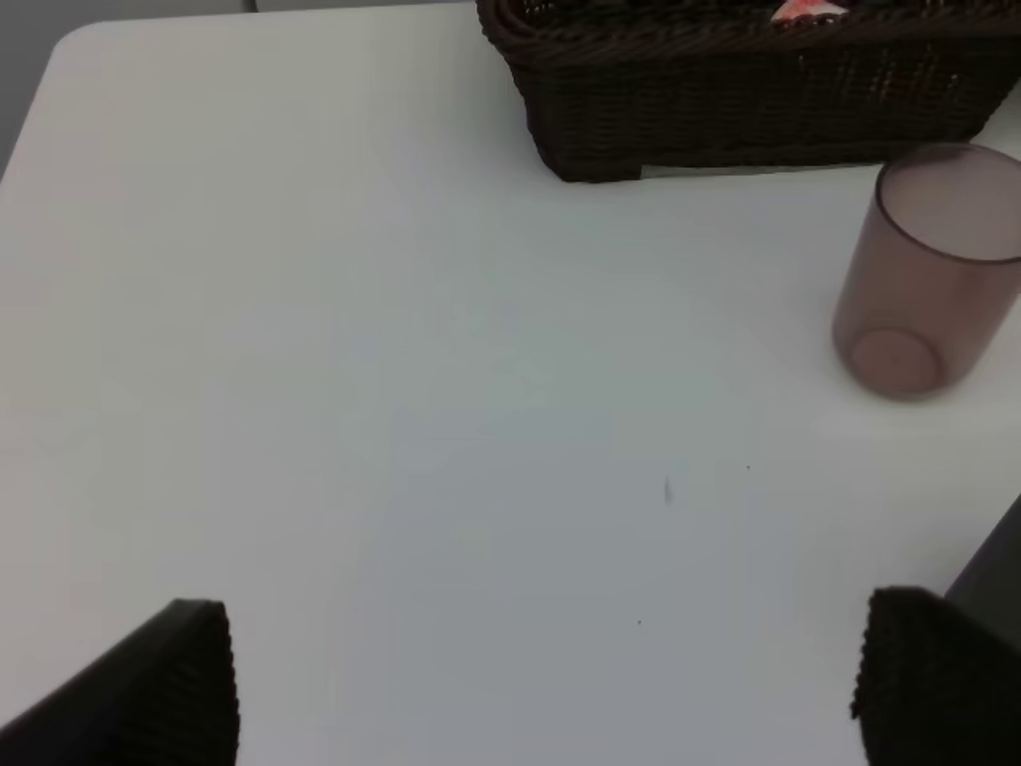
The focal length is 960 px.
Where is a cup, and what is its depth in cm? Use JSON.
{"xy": [934, 268], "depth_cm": 38.9}
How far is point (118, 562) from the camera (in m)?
0.42
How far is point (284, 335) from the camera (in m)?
0.50
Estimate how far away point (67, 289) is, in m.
0.52
